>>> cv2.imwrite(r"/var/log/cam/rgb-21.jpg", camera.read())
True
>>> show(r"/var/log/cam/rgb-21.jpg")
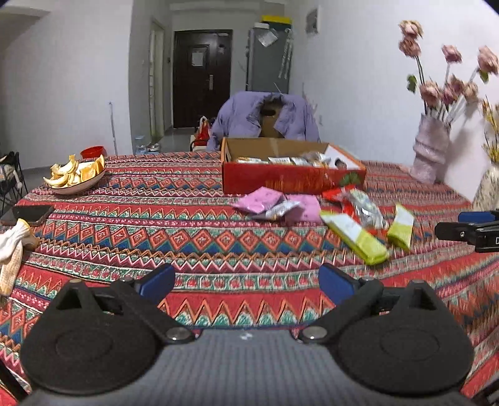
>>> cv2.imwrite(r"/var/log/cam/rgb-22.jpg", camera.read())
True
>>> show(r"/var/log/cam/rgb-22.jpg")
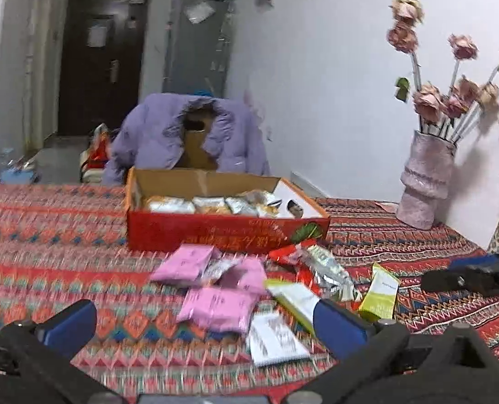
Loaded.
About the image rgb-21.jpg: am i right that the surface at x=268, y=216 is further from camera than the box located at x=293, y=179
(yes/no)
No
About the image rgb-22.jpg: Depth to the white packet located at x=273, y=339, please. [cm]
The white packet located at x=273, y=339 has a depth from the camera of 34.6 cm.
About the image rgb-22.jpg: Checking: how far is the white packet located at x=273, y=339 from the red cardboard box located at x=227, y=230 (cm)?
Measured in 3D, the distance from the white packet located at x=273, y=339 to the red cardboard box located at x=227, y=230 is 20.6 cm.
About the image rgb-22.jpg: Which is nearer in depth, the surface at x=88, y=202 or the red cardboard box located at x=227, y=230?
In the comparison between the surface at x=88, y=202 and the red cardboard box located at x=227, y=230, the closer to the camera is the red cardboard box located at x=227, y=230.
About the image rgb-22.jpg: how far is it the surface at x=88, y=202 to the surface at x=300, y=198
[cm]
distance from the surface at x=88, y=202 to the surface at x=300, y=198 is roughly 42.0 cm
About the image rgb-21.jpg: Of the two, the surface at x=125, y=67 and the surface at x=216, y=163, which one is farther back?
Measured from the camera, the farther of the surface at x=125, y=67 and the surface at x=216, y=163 is the surface at x=125, y=67.
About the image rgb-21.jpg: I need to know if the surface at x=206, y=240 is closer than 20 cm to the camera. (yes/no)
No
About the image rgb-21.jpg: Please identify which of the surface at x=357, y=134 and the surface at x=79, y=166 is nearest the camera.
Measured from the camera, the closer of the surface at x=357, y=134 and the surface at x=79, y=166 is the surface at x=79, y=166.
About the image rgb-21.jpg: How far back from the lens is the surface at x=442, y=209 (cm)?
Relative to the camera, the surface at x=442, y=209 sits at a depth of 49.2 cm.
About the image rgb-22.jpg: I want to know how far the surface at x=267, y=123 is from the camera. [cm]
The distance from the camera to the surface at x=267, y=123 is 217.0 cm.
